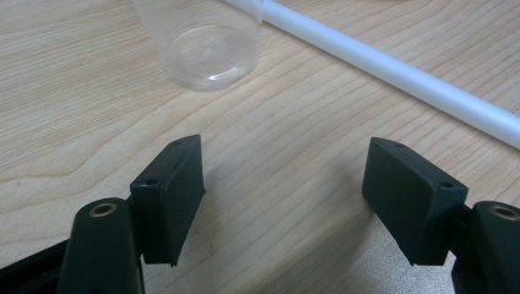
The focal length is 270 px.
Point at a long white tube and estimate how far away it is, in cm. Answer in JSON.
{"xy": [471, 109], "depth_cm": 11.4}
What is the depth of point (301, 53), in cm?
14.1
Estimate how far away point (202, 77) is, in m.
0.12
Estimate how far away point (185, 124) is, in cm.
11.9
